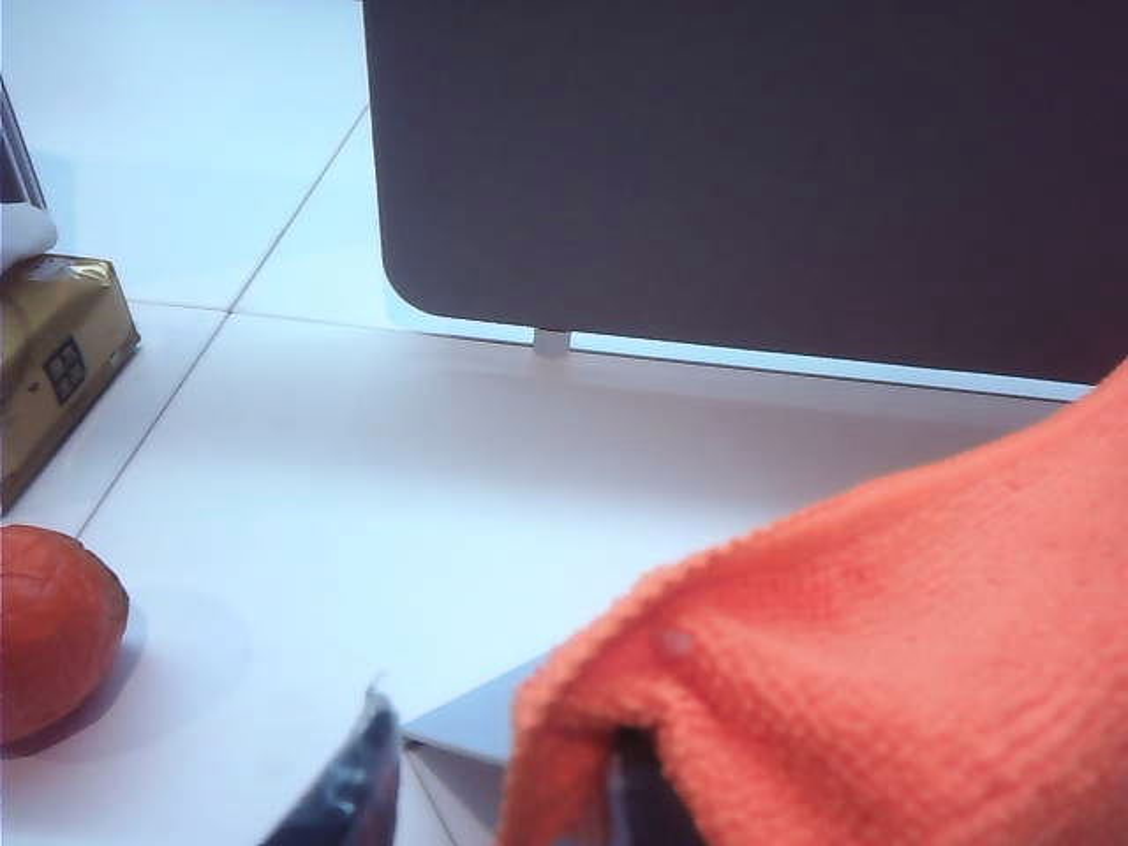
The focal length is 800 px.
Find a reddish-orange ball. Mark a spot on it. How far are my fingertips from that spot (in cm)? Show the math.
Where the fingertips would meet: at (500, 745), depth ≈ 9.5 cm
Reddish-orange ball: at (53, 624), depth ≈ 26.2 cm
Ahead = object depth - fingertip depth = 26.2 - 9.5 = 16.7 cm
Right of the fingertips ≈ -16.2 cm
Down from the fingertips ≈ 2.7 cm
Distance = √(ahead² + right² + down²) = √(16.7² + (-16.2)² + 2.7²) = 23.4 cm
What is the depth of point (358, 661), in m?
0.33
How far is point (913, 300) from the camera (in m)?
0.46
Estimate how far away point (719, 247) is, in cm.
44.2
